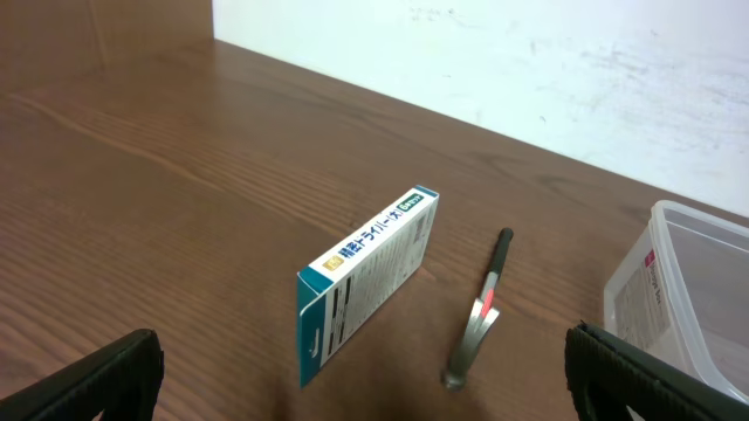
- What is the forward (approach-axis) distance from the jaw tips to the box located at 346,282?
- 11.0 centimeters forward.
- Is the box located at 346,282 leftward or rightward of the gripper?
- Looks like left.
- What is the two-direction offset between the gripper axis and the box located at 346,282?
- You'd move 1.7 centimeters left and 6.2 centimeters down.
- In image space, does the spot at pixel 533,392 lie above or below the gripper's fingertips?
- In the 2D image, the spot at pixel 533,392 is below the gripper's fingertips.
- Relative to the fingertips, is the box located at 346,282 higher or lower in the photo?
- The box located at 346,282 is higher in the photo.
